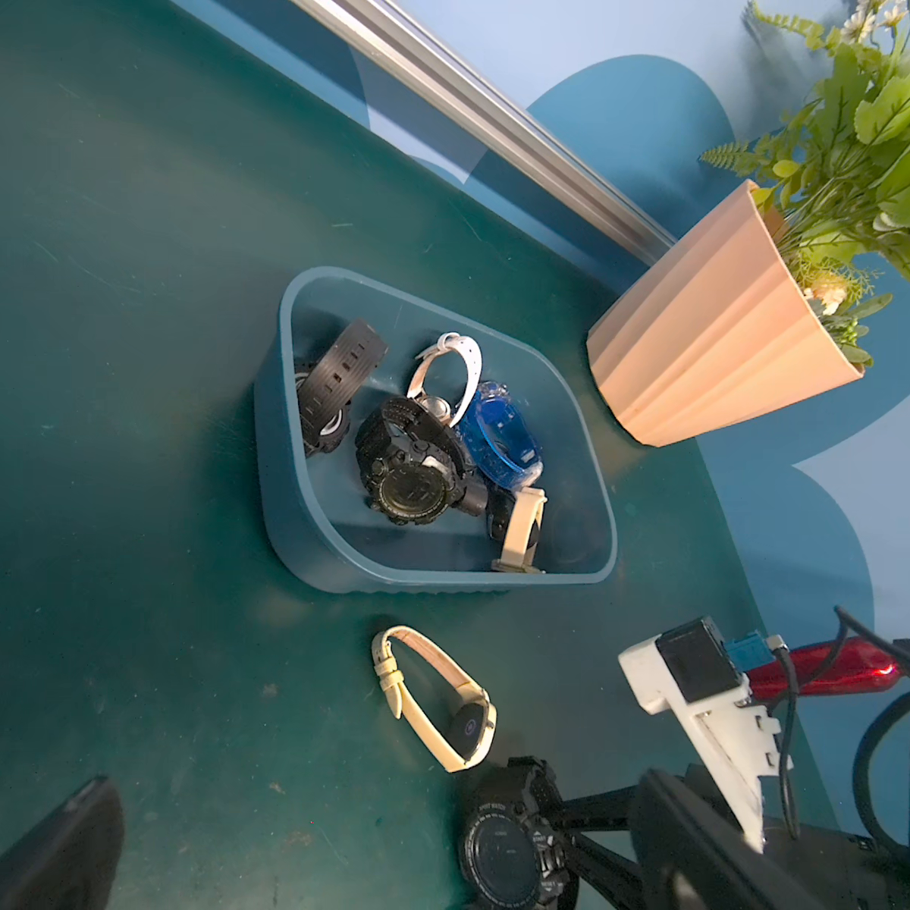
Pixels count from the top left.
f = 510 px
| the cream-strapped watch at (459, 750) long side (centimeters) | 7.7 |
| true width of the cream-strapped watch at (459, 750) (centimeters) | 4.2 |
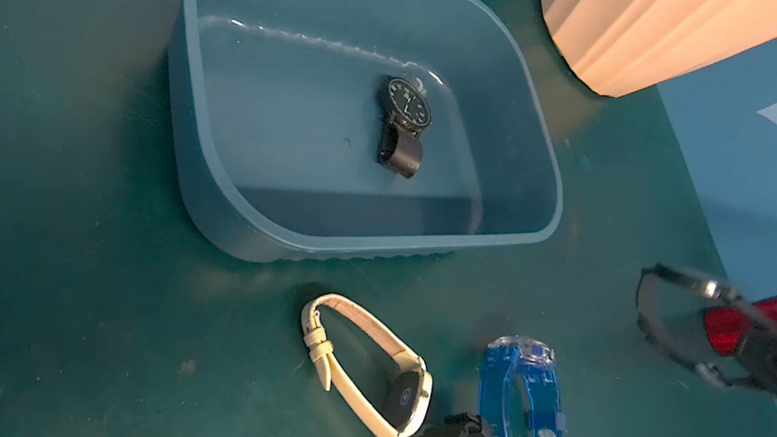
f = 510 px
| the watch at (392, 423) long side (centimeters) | 7.7 |
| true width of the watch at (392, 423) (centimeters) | 4.1 |
